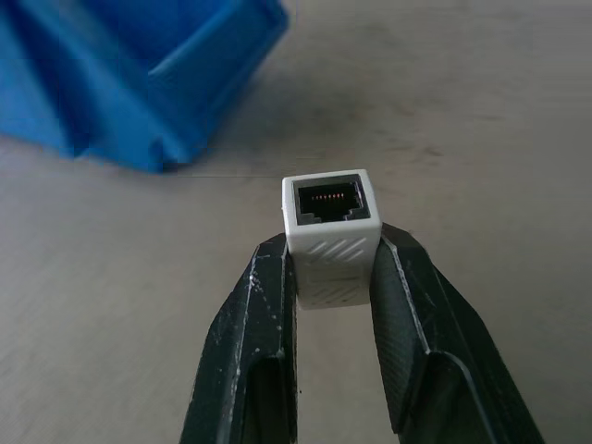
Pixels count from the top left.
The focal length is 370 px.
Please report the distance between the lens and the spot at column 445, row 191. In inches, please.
6 in from the camera.
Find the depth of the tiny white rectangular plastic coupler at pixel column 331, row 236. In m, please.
Close to 0.08 m.
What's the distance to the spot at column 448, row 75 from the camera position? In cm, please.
20 cm.
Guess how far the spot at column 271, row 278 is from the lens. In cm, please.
Estimated at 7 cm.
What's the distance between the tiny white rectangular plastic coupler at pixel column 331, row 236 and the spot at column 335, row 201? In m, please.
Looks like 0.01 m.
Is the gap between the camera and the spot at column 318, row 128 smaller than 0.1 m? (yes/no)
no
